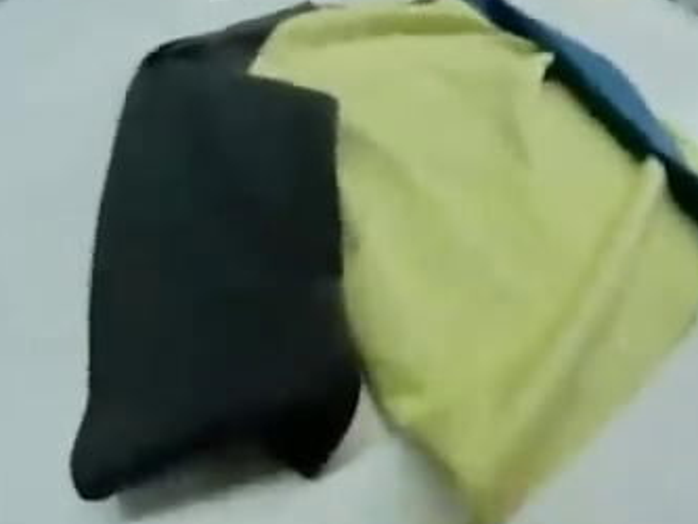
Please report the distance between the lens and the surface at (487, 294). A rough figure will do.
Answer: Approximately 17 cm
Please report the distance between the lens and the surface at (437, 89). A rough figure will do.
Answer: Approximately 27 cm
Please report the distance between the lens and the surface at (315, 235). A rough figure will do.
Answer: Approximately 17 cm
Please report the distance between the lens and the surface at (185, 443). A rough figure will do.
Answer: Approximately 12 cm
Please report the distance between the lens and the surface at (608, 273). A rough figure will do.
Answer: Approximately 18 cm
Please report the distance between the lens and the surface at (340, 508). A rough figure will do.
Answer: Approximately 12 cm
